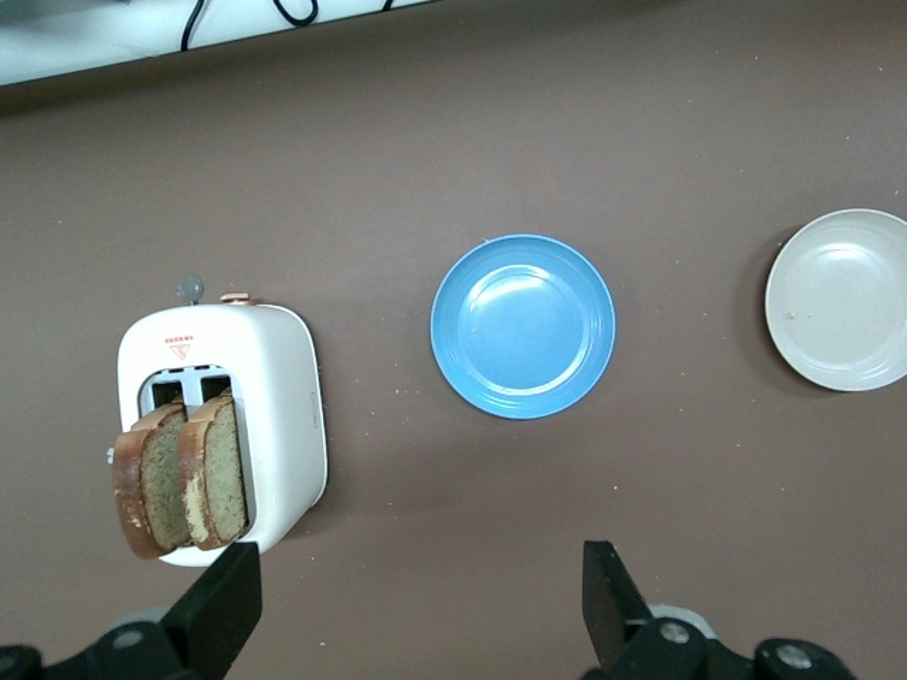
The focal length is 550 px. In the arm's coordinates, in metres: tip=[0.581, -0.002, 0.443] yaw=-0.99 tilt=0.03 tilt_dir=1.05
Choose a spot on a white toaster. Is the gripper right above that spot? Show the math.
White toaster: at (200, 350)
Spot straight below the gripper: (454, 378)
Offset right in the image ≈ -0.207 m
Offset up in the image ≈ 0.044 m
Image right, in the arm's axes = (cos(yaw), sin(yaw)) = (cos(-0.99), sin(-0.99)) = (0.549, -0.836)
Image up, in the arm's axes = (-sin(yaw), cos(yaw)) = (0.836, 0.549)
Move = offset right * image right + offset up * image up = -0.207 * (0.549, -0.836) + 0.044 * (0.836, 0.549) = (-0.077, 0.197) m
Target = tip + move = (0.581, -0.002) + (-0.077, 0.197) = (0.504, 0.195) m
Length of the move = sqrt((-0.077)^2 + 0.197^2) = 0.212 m
Lined up (within 0.02 m)? 0.212 >= 0.02, so no
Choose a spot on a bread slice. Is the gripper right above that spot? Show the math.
Bread slice: at (146, 463)
Spot straight below the gripper: (454, 378)
Offset right in the image ≈ -0.220 m
Offset up in the image ≈ -0.034 m
Image right, in the arm's axes = (cos(yaw), sin(yaw)) = (cos(-0.99), sin(-0.99)) = (0.549, -0.836)
Image up, in the arm's axes = (-sin(yaw), cos(yaw)) = (0.836, 0.549)
Move = offset right * image right + offset up * image up = -0.220 * (0.549, -0.836) + (-0.034) * (0.836, 0.549) = (-0.149, 0.165) m
Target = tip + move = (0.581, -0.002) + (-0.149, 0.165) = (0.432, 0.163) m
Length of the move = sqrt((-0.149)^2 + 0.165^2) = 0.222 m
Lined up (within 0.02 m)? 0.222 >= 0.02, so no
